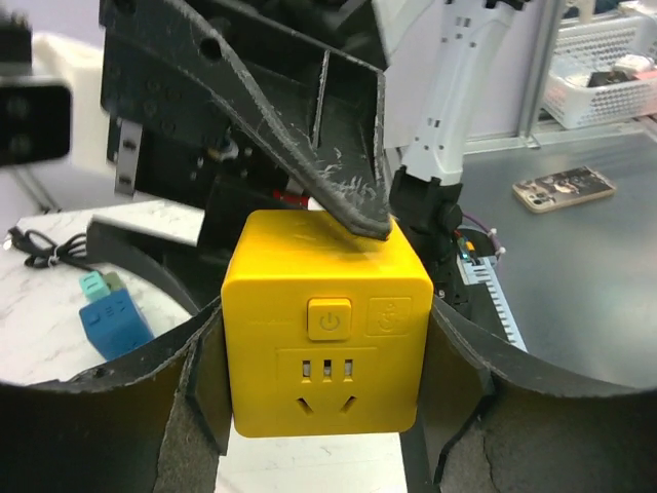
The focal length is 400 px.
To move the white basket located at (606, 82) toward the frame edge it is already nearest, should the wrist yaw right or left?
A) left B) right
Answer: A)
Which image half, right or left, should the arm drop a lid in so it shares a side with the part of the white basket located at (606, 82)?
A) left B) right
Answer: B)
